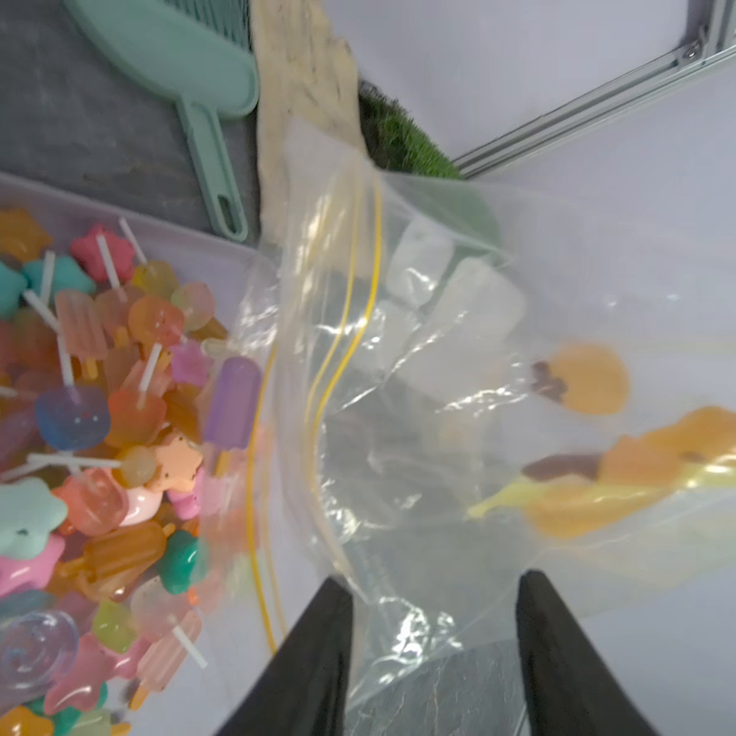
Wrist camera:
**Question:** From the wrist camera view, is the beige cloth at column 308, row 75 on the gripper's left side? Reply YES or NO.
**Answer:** YES

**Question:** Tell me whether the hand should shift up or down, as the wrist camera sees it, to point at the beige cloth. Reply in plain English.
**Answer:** The answer is up.

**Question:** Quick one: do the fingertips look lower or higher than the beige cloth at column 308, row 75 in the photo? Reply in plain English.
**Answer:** In the photo, the fingertips appear lower than the beige cloth at column 308, row 75.

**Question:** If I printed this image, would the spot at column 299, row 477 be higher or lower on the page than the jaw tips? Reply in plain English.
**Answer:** The spot at column 299, row 477 is higher in the image.

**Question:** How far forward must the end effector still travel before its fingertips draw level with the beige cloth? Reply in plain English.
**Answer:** 13.9 in forward.

